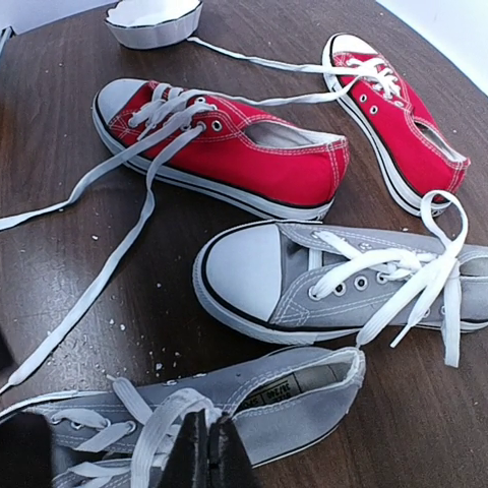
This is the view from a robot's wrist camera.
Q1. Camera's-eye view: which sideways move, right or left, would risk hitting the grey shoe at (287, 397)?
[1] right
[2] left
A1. 1

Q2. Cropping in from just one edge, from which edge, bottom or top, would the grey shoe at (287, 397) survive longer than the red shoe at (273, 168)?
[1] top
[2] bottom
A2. 1

